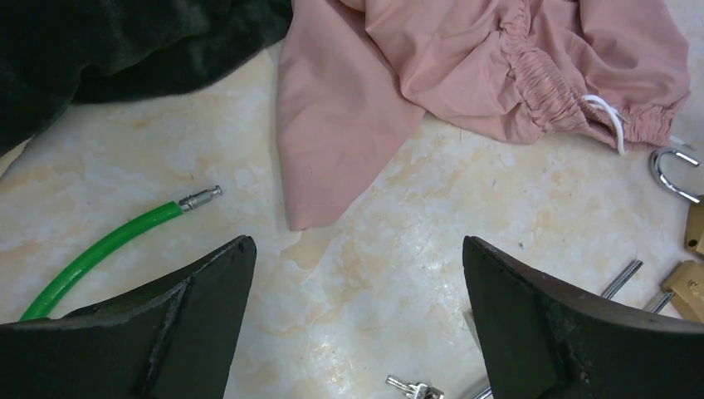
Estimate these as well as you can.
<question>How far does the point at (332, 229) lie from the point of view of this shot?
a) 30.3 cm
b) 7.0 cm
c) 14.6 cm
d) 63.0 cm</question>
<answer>a</answer>
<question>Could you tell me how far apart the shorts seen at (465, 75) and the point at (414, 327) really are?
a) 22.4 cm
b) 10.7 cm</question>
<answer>a</answer>
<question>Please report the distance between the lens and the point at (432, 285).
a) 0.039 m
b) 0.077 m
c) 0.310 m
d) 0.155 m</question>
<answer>c</answer>
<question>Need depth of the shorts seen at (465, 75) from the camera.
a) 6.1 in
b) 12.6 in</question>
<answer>b</answer>
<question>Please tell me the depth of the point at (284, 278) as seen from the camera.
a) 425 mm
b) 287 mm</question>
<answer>b</answer>
